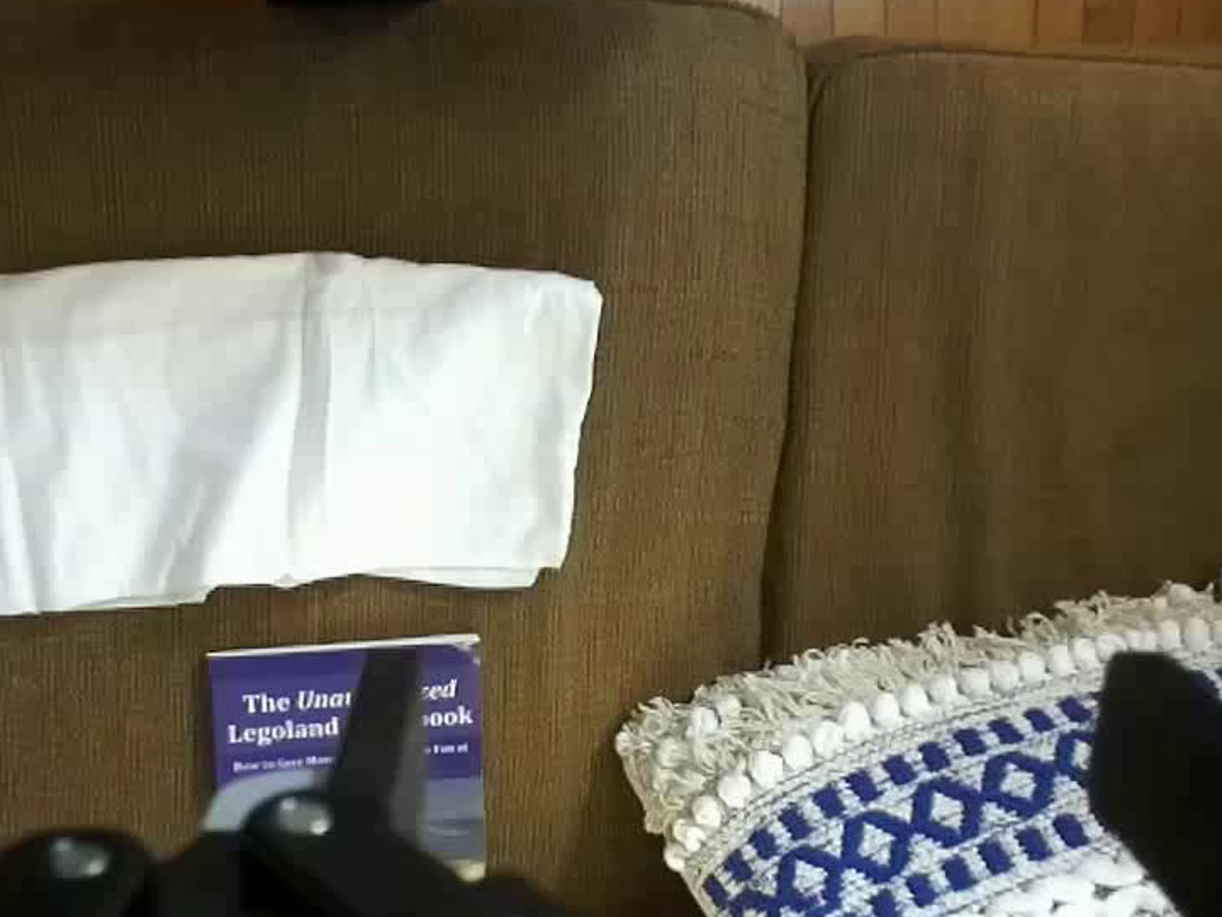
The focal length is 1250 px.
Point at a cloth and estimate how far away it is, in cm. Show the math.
Pixel: (99, 435)
Edge pixels: (136, 261), (159, 605)
Span in pixels = √((159 − 136)² + (605 − 261)²) = 345 px
Real span ≈ 18.5 cm
Distance from the camera = focal length × real span ÷ span in pixels = 1250 × 18.5 ÷ 345 = 67.0 cm
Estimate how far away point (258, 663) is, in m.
0.708
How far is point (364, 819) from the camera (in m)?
0.117
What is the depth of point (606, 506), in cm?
73.5
